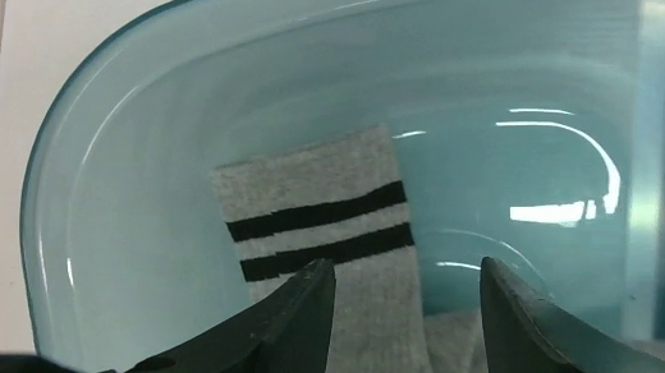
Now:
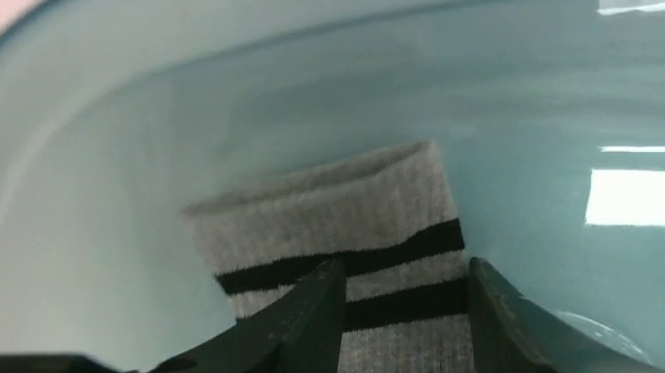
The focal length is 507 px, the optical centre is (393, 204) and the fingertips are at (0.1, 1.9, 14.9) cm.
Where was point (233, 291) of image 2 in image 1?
[240, 238]
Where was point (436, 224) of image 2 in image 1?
[386, 184]
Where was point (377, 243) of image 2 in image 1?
[345, 195]
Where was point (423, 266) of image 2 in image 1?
[378, 215]
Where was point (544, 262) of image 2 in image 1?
[458, 200]
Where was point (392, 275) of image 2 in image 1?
[356, 223]
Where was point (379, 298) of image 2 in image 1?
[347, 241]
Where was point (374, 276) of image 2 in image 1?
[343, 224]
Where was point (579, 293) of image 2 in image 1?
[484, 220]
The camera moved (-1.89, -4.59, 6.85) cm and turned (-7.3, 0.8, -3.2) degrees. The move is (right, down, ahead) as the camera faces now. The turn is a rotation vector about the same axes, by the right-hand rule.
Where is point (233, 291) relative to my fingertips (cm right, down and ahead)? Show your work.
Same point in image 1: (240, 238)
Lens distortion: small
Without the rotation = (240, 238) rotated by (7.3, -0.8, 3.2) degrees = (232, 165)
Shift in y = 165 − 291 = -126 px
Pixels from centre = 165 − 204 = -39 px
Depth = (focal length × move down − pixels from centre × move ahead) ÷ shift = (507 × (-4.59) − (-39) × 6.85) ÷ (-126) = (-2327.13 − (-267.15)) ÷ (-126) = -2059.98 ÷ (-126) = 16.3 cm
Right of the camera = (x − centre x) × depth ÷ focal length = (233 − 393) × 16.3 ÷ 507 = -5.1 cm
Down from the camera = (y − centre y) × depth ÷ focal length = (291 − 204) × 16.3 ÷ 507 = 2.8 cm
Offset = (right, down, depth) − fingertips = (-5.1, 2.8, 16.3) − (0.1, 1.9, 14.9) = (-5.2, 0.9, 1.4) cm
Would the fingertips close on that exact spot? no
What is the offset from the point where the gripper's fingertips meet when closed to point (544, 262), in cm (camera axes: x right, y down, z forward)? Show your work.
Same point in image 1: (458, 200)
Lens distortion: small
Without the rotation = (458, 200) rotated by (7.3, -0.8, 3.2) degrees = (453, 139)
Shift in y = 139 − 262 = -123 px
Pixels from centre = 139 − 204 = -65 px
Depth = (focal length × move down − pixels from centre × move ahead) ÷ shift = (507 × (-4.59) − (-65) × 6.85) ÷ (-123) = (-2327.13 − (-445.25)) ÷ (-123) = -1881.88 ÷ (-123) = 15.3 cm
Right of the camera = (x − centre x) × depth ÷ focal length = (544 − 393) × 15.3 ÷ 507 = 4.6 cm
Down from the camera = (y − centre y) × depth ÷ focal length = (262 − 204) × 15.3 ÷ 507 = 1.8 cm
Offset = (right, down, depth) − fingertips = (4.6, 1.8, 15.3) − (0.1, 1.9, 14.9) = (4.5, -0.1, 0.4) cm
Would the fingertips close on that exact spot? maybe
